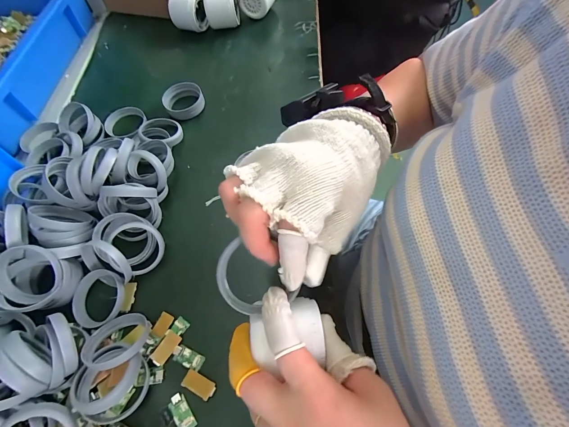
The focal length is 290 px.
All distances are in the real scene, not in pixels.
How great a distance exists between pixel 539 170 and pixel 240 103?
390 millimetres

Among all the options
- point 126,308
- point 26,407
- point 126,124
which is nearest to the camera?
point 26,407

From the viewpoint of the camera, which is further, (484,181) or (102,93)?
(102,93)

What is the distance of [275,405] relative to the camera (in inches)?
6.81

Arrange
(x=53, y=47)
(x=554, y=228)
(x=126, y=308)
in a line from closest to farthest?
(x=554, y=228)
(x=126, y=308)
(x=53, y=47)

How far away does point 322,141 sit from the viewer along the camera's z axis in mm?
200

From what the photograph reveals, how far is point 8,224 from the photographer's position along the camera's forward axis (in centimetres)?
30.3

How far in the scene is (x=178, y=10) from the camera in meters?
0.499

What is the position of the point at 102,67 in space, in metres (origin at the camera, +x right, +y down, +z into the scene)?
(-0.322, -0.258, 0.517)

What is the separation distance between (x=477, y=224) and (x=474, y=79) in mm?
121

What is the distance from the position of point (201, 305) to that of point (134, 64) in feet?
1.493

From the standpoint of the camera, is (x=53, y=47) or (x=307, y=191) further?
(x=53, y=47)

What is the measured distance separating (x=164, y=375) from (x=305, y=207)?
0.235 metres

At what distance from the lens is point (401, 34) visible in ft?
2.519

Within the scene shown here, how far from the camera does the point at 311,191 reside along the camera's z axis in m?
0.180

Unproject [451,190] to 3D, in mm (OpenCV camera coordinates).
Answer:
(114, -15, 198)

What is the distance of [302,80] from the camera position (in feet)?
1.509

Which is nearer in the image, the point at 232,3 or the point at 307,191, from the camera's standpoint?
the point at 307,191

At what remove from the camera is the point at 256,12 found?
1.756ft

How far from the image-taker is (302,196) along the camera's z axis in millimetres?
180

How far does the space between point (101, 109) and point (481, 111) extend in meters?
0.506

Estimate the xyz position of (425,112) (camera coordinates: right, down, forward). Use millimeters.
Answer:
(153, -109, 315)

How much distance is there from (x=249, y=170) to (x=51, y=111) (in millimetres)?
453
